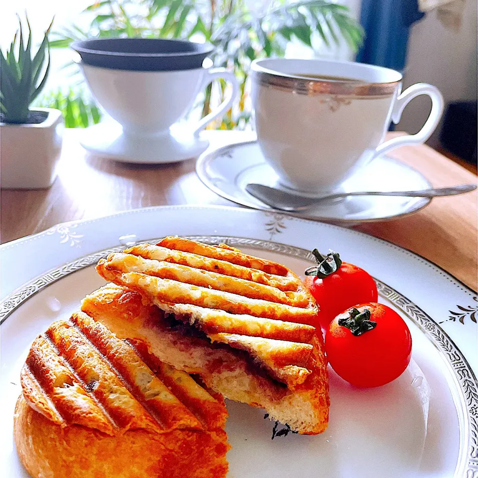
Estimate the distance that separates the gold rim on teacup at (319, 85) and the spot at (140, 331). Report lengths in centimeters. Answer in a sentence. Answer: The Euclidean distance from the gold rim on teacup at (319, 85) to the spot at (140, 331) measures 16.7 centimetres.
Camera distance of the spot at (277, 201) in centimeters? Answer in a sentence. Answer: The range from the camera to the spot at (277, 201) is 40.1 centimetres.
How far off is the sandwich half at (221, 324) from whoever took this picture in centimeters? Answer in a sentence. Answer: From where the picture was taken, the sandwich half at (221, 324) is about 27.9 centimetres away.
